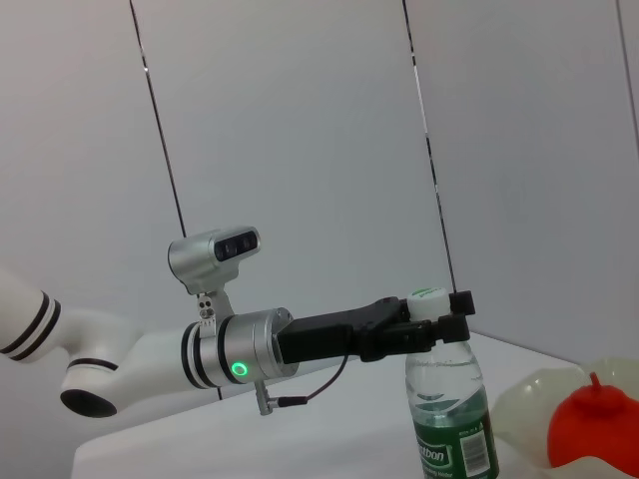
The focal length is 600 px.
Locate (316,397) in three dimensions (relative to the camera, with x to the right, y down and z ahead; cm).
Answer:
(-1.3, 20.6, 79.5)

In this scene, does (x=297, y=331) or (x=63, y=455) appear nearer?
(x=297, y=331)

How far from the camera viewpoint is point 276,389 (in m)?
0.860

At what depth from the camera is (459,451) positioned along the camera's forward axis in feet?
1.476

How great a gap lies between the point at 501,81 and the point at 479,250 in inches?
9.91

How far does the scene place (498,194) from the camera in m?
0.816

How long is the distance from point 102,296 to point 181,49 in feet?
1.169

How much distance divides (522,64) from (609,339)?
331mm

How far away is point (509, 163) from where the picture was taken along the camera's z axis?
780 millimetres

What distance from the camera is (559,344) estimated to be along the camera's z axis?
2.518ft

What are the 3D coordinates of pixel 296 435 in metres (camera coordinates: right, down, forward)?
(-0.034, 0.221, 0.688)

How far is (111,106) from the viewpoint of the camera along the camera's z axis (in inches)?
32.16

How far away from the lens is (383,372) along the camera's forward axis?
2.772ft

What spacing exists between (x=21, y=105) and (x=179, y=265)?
44.1 centimetres

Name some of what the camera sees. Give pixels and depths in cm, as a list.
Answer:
- bottle [448, 420]: 45.1 cm
- fruit plate [528, 409]: 54.0 cm

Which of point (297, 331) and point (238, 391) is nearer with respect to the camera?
point (297, 331)

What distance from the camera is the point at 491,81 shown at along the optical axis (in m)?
0.779
